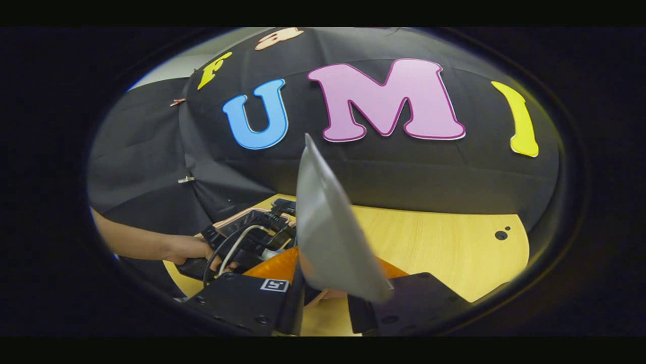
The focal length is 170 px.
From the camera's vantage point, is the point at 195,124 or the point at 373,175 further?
the point at 195,124

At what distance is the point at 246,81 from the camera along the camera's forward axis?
1.359 feet

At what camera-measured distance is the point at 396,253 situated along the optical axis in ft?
1.078

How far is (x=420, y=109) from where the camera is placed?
278mm

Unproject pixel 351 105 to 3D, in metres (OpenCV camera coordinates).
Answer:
(0.068, -0.222, 0.346)

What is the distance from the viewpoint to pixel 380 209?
520 mm

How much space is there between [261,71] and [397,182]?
59.7 centimetres

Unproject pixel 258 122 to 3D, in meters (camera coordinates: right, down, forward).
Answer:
(-0.226, -0.247, 0.482)

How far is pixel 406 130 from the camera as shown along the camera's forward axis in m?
0.319

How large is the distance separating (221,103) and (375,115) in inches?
23.52

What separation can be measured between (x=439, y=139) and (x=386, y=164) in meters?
0.161

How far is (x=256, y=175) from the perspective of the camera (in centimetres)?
67.8

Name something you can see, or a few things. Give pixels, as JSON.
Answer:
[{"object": "grey squeeze tube", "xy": [327, 237]}]

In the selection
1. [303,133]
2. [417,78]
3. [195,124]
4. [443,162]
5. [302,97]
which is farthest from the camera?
[195,124]

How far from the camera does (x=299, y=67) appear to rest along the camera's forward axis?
338mm

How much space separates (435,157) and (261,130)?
0.538 meters

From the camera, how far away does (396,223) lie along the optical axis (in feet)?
1.429

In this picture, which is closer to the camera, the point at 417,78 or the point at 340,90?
the point at 417,78
